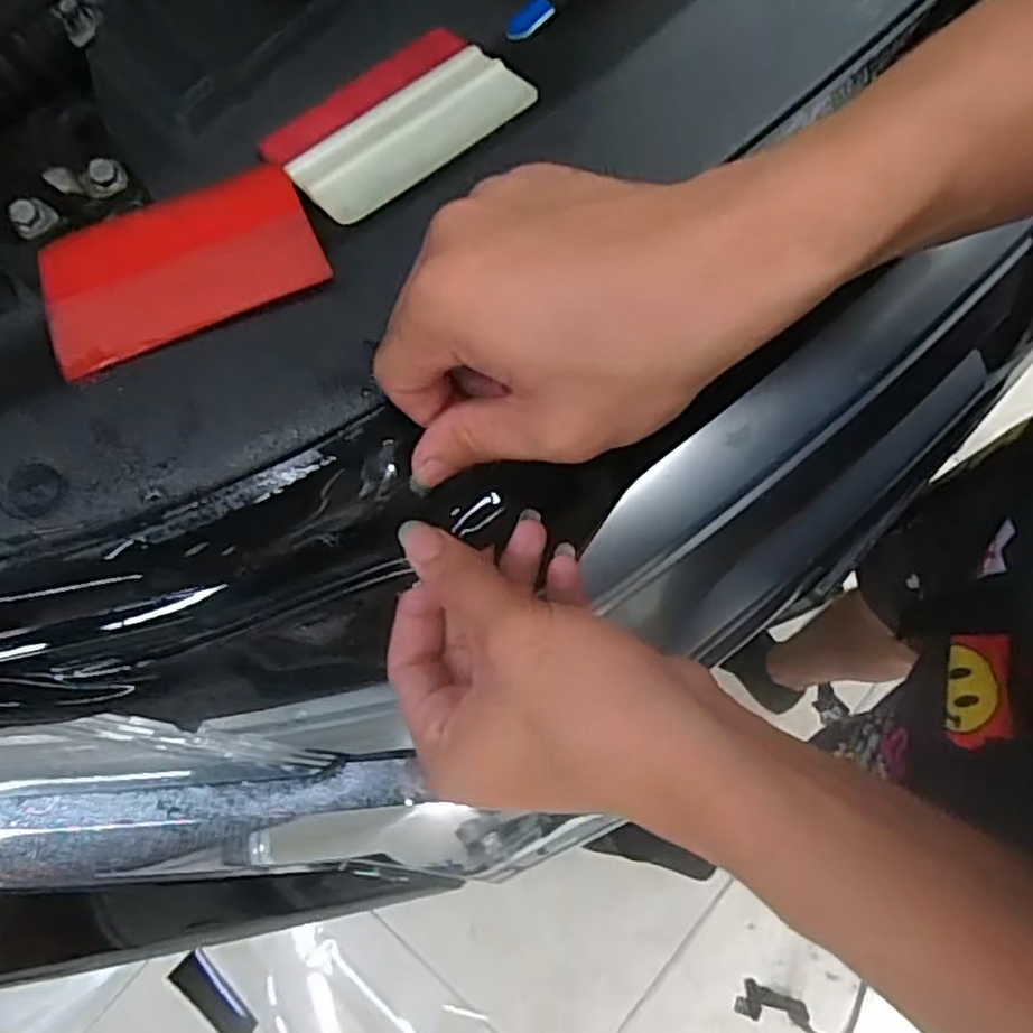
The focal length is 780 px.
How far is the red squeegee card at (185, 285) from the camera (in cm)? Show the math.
Edges: (47, 319), (307, 214)
Real size ≈ 10.8 cm
Apparent size = √((307 − 47)² + (319 − 214)²) = 280 px
Distance from the camera = focal length × real size / apparent size = 780 × 10.8 / 280 = 30.1 cm
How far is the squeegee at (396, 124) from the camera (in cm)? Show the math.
Edges: (310, 200), (512, 71)
Real size ≈ 10.1 cm
Apparent size = √((512 − 310)² + (200 − 71)²) = 240 px
Distance from the camera = focal length × real size / apparent size = 780 × 10.1 / 240 = 32.8 cm
